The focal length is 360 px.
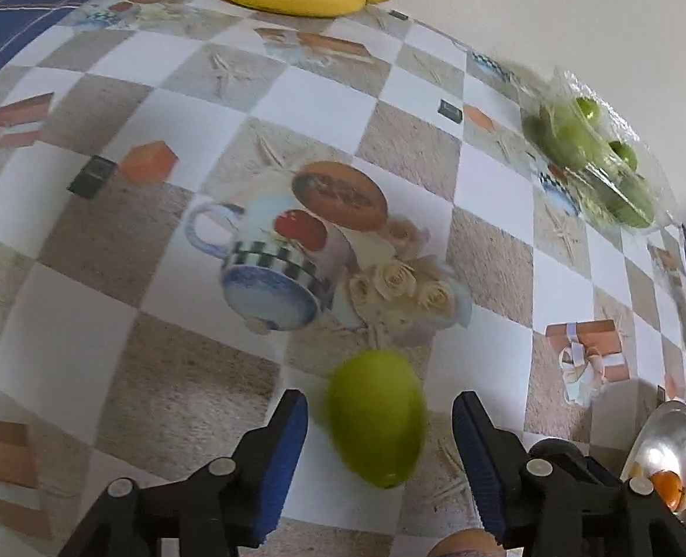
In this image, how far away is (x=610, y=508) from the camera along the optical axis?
0.172 ft

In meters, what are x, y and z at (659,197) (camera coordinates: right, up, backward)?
(0.352, 0.101, -0.281)

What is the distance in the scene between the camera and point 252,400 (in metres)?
0.137

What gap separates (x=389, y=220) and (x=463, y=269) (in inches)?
1.95

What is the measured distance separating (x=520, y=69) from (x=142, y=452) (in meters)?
0.481

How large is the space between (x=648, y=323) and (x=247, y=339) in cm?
34.0

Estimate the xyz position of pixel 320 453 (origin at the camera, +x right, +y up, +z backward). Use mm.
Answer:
(-11, -72, -135)

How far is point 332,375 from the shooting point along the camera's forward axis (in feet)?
0.489

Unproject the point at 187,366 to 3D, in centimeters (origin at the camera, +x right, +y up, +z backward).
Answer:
(-6.4, -3.4, -13.4)

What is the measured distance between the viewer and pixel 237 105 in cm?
19.1

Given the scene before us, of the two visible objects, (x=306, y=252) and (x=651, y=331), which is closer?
(x=306, y=252)

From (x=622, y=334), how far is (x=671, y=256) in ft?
0.776

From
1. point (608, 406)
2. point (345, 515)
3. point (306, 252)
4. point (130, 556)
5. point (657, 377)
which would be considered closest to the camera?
point (130, 556)

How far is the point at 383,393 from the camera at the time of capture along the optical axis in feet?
0.428

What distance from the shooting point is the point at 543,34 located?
0.944ft

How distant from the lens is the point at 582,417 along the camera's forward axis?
0.181 metres

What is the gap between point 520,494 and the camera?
6.4 centimetres

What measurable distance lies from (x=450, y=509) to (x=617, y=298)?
227 millimetres

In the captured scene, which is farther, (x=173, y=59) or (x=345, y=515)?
(x=173, y=59)

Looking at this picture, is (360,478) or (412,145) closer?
(360,478)

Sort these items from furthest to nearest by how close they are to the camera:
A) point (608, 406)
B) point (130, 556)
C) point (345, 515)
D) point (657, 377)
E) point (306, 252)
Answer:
point (657, 377) > point (608, 406) > point (306, 252) > point (345, 515) > point (130, 556)

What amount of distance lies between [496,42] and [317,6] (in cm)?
21.0

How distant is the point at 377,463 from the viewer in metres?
0.122
